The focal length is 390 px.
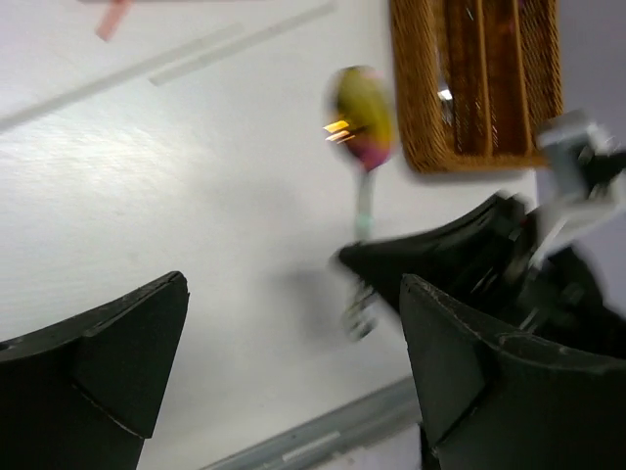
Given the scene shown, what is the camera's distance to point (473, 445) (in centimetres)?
8.3

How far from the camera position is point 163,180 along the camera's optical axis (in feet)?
1.093

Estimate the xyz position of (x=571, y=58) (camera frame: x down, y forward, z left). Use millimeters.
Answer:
(-303, 639, -448)

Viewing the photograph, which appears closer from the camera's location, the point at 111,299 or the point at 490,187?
the point at 111,299

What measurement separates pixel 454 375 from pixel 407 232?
1.335ft

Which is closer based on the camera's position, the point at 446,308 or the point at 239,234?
the point at 446,308

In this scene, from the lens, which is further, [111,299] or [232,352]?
[232,352]

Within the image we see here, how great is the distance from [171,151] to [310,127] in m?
0.150

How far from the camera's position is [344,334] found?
436mm

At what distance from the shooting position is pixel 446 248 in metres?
0.237

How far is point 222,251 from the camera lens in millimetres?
361

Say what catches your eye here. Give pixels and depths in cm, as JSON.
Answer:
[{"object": "silver chopstick", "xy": [245, 44], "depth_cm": 37.2}]

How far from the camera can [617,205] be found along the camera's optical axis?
0.186 m

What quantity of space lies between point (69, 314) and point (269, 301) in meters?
0.173

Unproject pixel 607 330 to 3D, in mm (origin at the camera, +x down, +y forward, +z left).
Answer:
(51, 210, -168)

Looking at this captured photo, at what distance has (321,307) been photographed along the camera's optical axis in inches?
16.52

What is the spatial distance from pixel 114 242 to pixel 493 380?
1.010ft

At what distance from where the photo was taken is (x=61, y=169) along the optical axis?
0.961 feet
